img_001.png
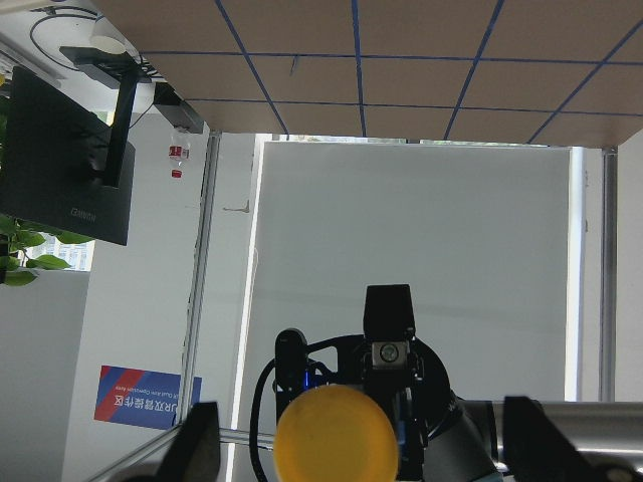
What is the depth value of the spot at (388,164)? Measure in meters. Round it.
2.6 metres
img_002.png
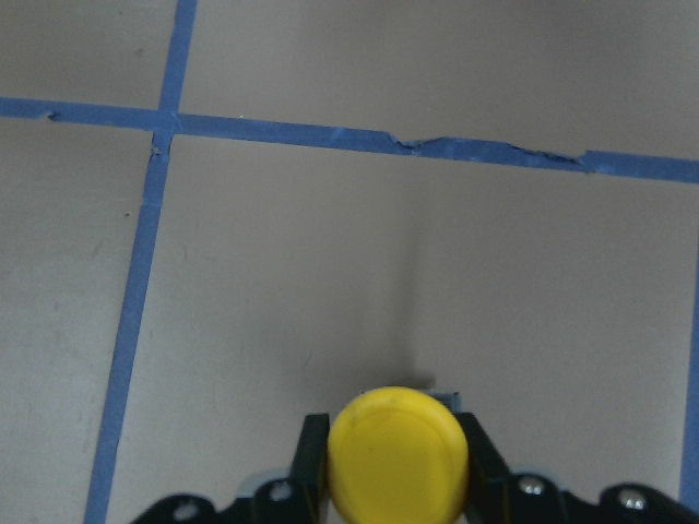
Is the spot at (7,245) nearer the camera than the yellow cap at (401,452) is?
No
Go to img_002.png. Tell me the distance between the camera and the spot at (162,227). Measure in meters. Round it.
0.2 metres
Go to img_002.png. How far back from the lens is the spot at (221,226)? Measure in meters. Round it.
0.2 metres
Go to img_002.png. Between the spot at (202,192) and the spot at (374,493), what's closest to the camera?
The spot at (374,493)
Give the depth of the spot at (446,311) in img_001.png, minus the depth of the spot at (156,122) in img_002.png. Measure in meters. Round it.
2.2 metres
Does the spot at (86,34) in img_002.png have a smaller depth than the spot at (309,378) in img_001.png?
Yes
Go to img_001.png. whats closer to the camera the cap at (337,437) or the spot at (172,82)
The cap at (337,437)
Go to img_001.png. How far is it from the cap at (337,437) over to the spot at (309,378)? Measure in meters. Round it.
0.2 metres
